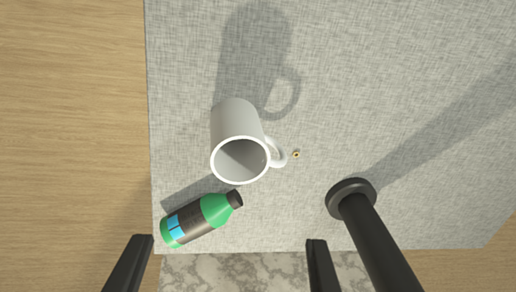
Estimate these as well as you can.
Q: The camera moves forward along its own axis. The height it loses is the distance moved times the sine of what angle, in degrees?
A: Roughly 55°.
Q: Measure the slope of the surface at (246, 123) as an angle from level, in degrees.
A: Roughly 90°.
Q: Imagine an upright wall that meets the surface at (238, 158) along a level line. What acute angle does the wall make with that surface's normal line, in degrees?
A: Roughly 90°.
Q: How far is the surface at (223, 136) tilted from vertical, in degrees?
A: Roughly 0°.
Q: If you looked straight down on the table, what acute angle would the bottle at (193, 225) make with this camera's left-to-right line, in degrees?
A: Roughly 29°.
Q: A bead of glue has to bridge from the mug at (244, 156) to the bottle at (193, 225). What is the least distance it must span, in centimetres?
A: Roughly 7.5 cm.
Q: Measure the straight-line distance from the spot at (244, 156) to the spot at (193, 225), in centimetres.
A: Roughly 14.3 cm.
